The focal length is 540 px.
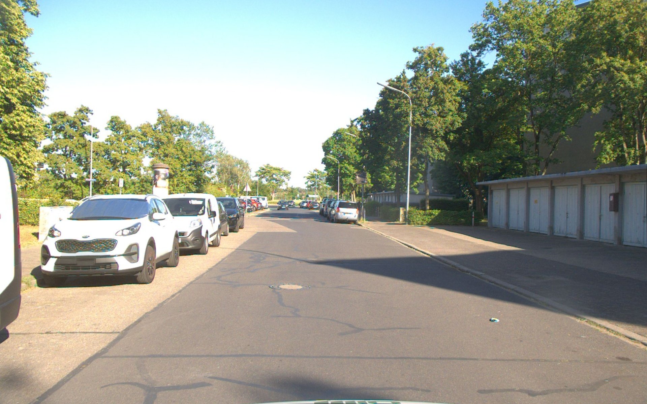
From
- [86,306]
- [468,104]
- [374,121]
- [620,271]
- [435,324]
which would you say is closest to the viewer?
[435,324]

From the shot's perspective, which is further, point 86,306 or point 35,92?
point 35,92

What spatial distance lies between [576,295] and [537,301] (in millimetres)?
1018

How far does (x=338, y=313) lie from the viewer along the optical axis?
7.51 meters

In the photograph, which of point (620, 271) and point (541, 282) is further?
point (620, 271)

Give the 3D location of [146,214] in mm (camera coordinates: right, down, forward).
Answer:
(-3559, 293, 10637)

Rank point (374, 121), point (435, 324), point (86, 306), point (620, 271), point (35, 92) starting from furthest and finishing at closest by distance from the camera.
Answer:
point (374, 121)
point (35, 92)
point (620, 271)
point (86, 306)
point (435, 324)

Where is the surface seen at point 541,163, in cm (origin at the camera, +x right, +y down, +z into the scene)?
(1783, -280, 4555)

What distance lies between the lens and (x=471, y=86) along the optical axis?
133 feet

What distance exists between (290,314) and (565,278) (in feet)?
23.6

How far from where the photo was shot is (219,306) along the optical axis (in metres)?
7.88

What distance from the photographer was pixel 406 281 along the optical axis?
10.9m

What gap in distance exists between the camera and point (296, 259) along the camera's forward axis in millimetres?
14802

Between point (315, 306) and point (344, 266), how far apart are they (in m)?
5.07

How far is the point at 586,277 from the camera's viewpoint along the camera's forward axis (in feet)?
38.9

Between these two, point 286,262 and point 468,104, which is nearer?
point 286,262

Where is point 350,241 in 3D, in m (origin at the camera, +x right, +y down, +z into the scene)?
(0.85, 1.62, 21.47)

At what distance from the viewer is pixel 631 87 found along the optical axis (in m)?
27.1

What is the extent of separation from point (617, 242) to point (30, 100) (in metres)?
26.6

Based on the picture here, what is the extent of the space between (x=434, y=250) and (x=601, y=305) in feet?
32.8

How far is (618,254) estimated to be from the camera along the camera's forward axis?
17571 mm

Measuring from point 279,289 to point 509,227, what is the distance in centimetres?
2556

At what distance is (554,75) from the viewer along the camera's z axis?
1361 inches
